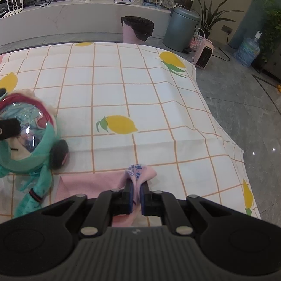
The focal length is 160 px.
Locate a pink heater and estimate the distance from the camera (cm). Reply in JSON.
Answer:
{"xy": [204, 54], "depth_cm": 107.0}

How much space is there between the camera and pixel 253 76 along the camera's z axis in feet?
5.306

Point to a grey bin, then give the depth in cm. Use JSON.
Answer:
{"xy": [181, 30], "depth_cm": 111.0}

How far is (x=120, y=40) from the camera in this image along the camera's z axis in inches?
45.80

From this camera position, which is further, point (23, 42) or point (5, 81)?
point (23, 42)

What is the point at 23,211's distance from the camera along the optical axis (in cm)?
11.6

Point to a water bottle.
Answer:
(248,52)

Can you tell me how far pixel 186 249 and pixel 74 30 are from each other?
157.3 cm

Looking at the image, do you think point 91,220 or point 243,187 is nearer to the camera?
point 91,220

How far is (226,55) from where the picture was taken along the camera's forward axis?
5.405 feet

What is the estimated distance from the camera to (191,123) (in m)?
0.230

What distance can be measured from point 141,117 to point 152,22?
114.8cm

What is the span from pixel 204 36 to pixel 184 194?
1.670 metres

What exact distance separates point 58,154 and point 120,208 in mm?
99

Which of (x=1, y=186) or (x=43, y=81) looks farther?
(x=43, y=81)

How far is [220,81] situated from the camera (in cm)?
120.0

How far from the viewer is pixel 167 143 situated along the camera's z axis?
7.95 inches

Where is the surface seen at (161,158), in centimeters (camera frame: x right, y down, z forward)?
(2.5, 2.1, 19.1)

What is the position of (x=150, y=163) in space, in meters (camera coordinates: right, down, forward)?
(0.012, 0.027, 0.185)

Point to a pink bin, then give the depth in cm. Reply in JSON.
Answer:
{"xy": [137, 30], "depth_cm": 94.4}

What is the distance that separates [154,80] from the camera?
0.881 ft

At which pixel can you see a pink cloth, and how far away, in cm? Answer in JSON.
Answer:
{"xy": [92, 184], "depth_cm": 15.4}
